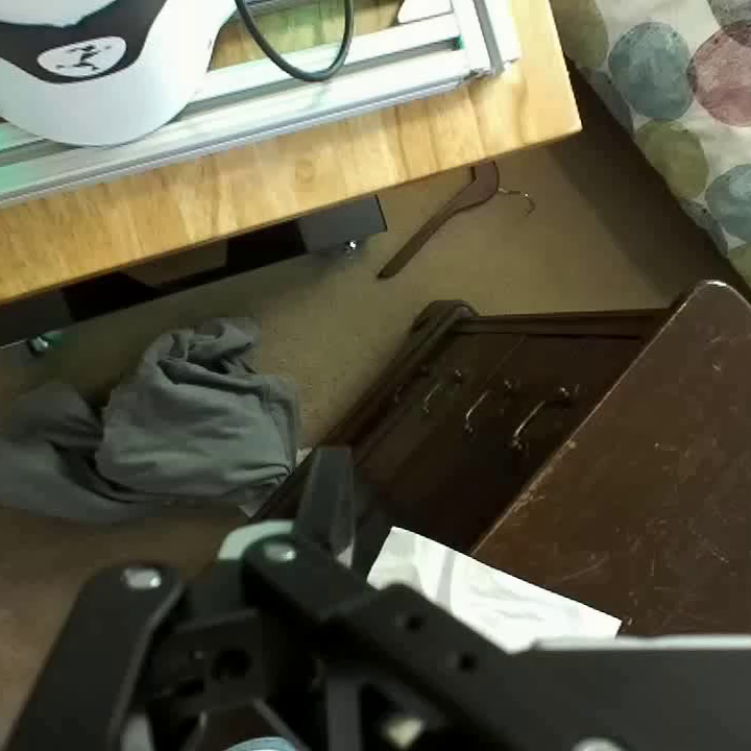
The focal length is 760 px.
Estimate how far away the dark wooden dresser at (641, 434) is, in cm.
59.1
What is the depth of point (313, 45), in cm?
51.4
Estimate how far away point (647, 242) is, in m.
1.428
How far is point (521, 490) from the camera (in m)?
0.582
